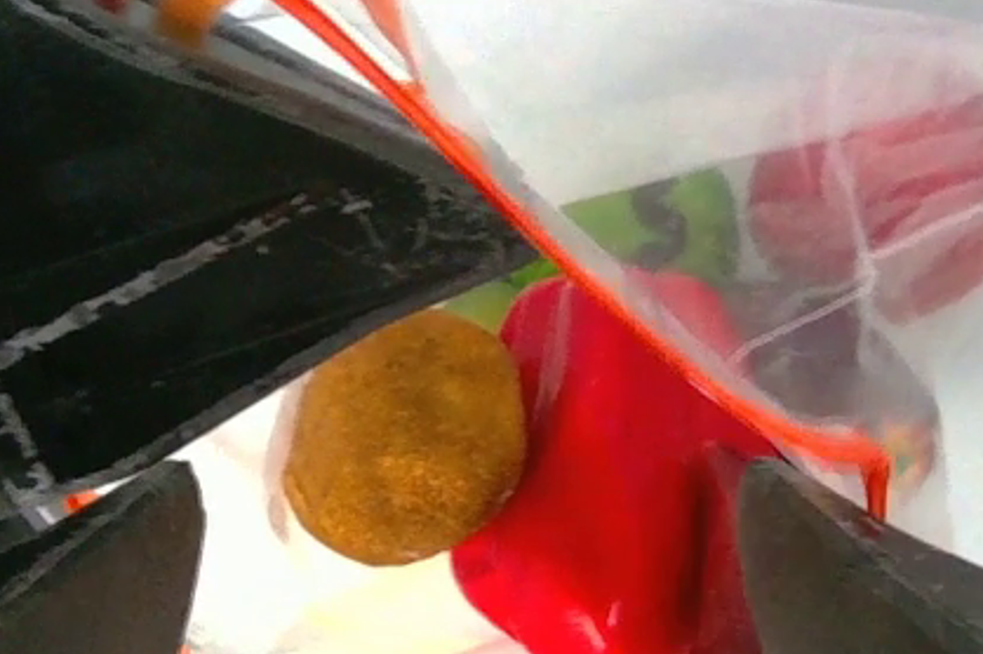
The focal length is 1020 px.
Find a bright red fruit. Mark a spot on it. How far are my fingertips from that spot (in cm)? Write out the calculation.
Where the fingertips would meet: at (467, 483), depth: about 14.9 cm
Bright red fruit: at (908, 184), depth: about 33.6 cm
Ahead = object depth - fingertip depth = 33.6 - 14.9 = 18.7 cm
Right of the fingertips: about 14.6 cm
Down from the fingertips: about -7.8 cm
Straight-line distance = sqrt(ahead^2 + right^2 + down^2) = sqrt(18.7^2 + 14.6^2 + (-7.8)^2) = 25.0 cm
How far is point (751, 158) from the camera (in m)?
0.355
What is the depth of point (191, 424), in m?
0.142
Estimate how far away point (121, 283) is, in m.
0.133
